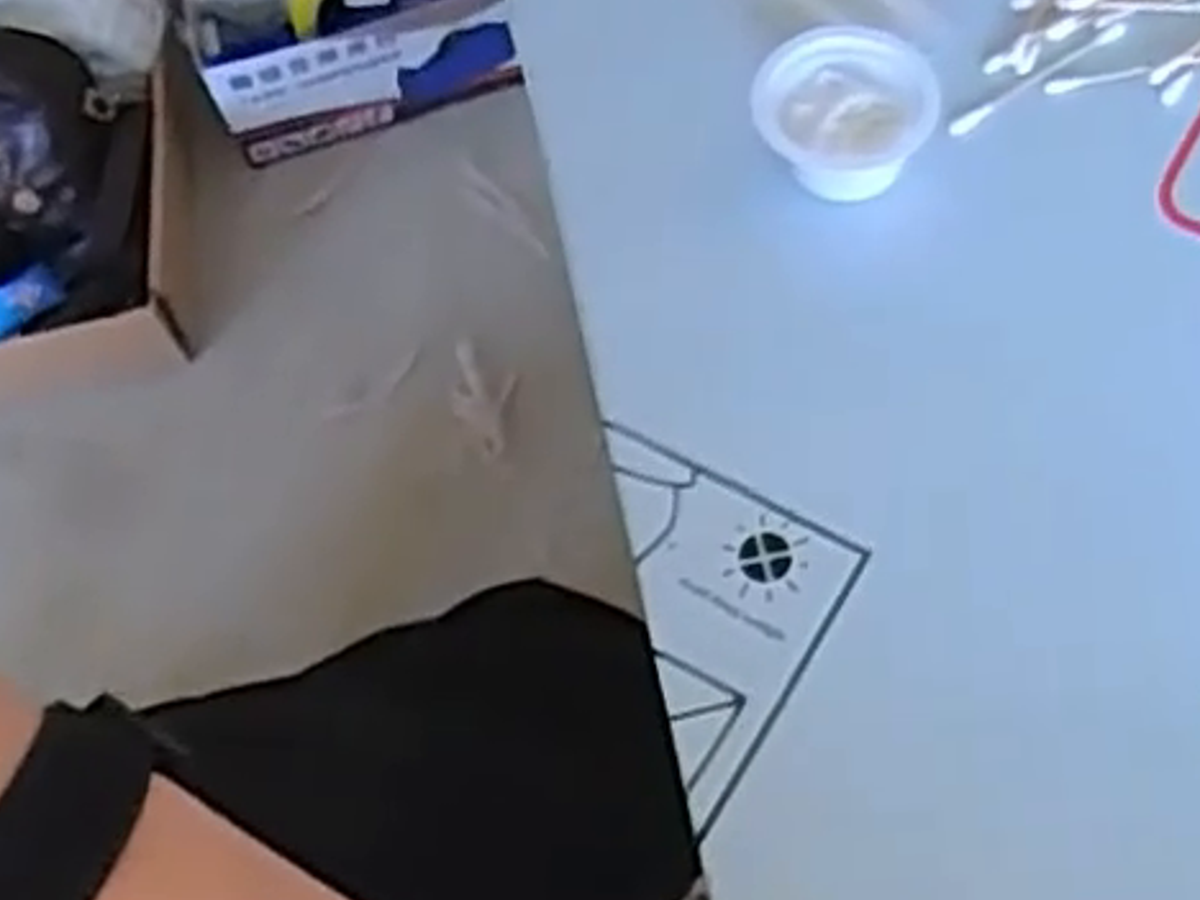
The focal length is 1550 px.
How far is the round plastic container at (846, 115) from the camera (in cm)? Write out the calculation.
Edge pixels: (749, 109), (944, 109)
Physical size ≈ 5.9 cm
Size in the image = 944 − 749 = 195 px
Distance = focal length × physical size / size in the image = 1550 × 5.9 / 195 = 46.9 cm
